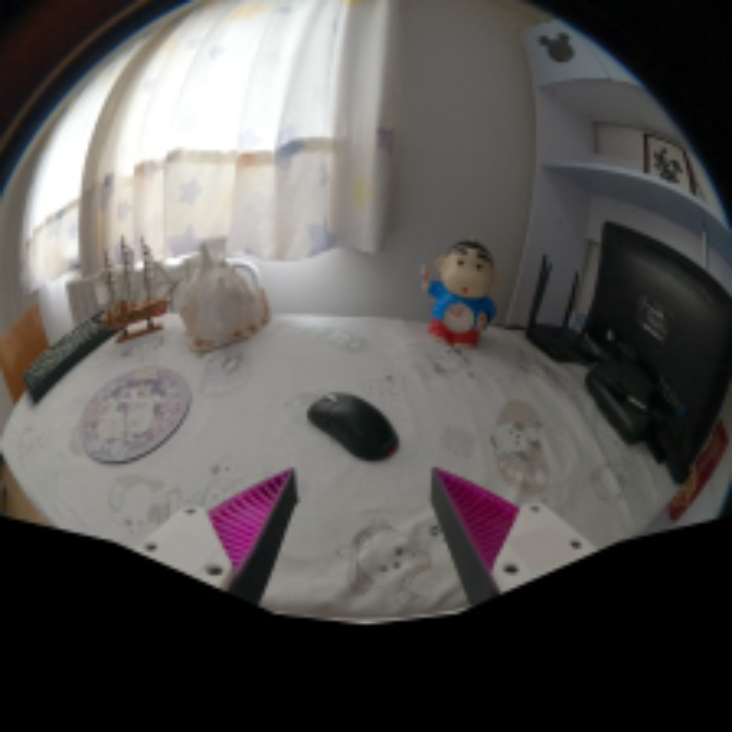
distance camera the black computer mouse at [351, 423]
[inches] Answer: About 13.3 inches.
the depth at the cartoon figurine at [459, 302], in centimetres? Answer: About 54.3 centimetres.
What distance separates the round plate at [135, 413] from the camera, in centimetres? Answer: About 31.4 centimetres.
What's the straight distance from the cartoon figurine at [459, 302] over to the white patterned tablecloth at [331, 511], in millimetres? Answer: About 450 millimetres.
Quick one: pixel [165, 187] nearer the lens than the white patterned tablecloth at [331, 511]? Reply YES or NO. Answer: NO.
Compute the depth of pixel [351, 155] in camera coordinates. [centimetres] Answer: About 63.9 centimetres.
